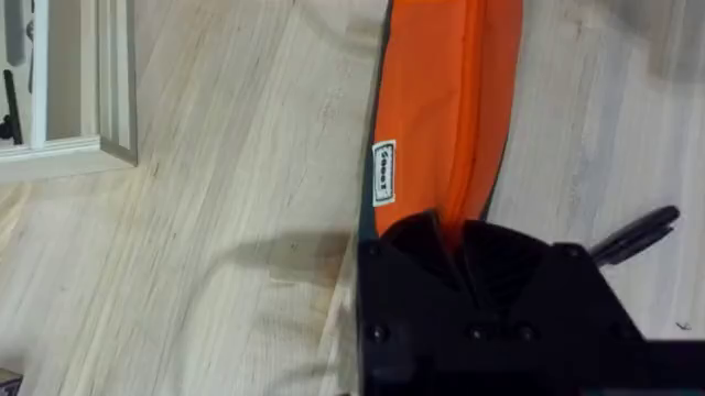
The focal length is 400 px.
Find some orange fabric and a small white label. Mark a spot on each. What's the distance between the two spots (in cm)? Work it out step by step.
Orange fabric: pixel (448, 67), depth ≈ 20.6 cm
Small white label: pixel (386, 147), depth ≈ 22.8 cm
Gap across the image ≈ 4.9 cm
Depth gap = 22.8 - 20.6 = 2.2 cm
Straight-line distance = √(gap across the image² + depth gap²) = √(4.9² + 2.2²) = 5.4 cm
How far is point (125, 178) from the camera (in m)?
0.287
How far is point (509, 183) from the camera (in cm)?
27.8
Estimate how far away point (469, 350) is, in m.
0.100
